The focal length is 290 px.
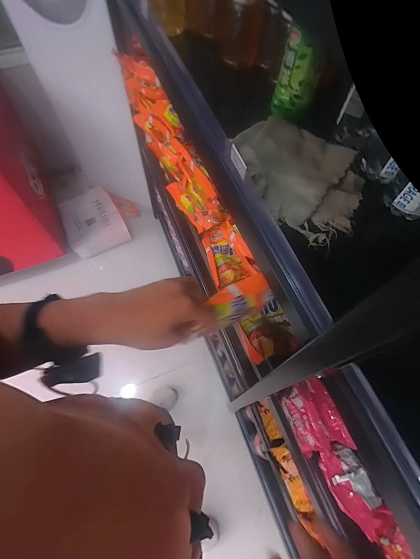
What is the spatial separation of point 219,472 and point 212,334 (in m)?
0.613

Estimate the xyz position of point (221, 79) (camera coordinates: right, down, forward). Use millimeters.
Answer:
(23, -413, 587)

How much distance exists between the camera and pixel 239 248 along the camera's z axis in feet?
1.894

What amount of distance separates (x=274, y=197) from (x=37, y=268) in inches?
64.52

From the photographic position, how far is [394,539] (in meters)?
0.396

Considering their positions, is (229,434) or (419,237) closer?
(419,237)

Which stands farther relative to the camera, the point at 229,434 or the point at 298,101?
the point at 229,434

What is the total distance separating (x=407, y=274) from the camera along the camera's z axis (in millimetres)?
486

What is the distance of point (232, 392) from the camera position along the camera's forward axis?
1199mm

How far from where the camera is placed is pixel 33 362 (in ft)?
1.178

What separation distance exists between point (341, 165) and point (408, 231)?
0.170 metres

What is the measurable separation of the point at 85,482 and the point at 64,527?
0.037 meters

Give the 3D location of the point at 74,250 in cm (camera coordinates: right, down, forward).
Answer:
(-80.1, -17.5, 169.2)

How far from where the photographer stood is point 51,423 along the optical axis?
239mm

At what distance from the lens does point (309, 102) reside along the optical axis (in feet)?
1.478

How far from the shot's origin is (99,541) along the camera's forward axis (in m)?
0.216

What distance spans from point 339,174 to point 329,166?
0.067 ft

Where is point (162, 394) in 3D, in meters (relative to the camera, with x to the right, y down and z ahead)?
(-0.213, 0.513, 1.275)

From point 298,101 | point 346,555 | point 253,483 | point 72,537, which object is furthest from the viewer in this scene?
point 253,483

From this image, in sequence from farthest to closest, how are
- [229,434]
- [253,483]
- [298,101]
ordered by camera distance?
[229,434] > [253,483] > [298,101]

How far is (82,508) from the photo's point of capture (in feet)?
0.721

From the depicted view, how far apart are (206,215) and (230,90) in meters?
0.274

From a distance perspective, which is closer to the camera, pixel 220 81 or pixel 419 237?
pixel 419 237
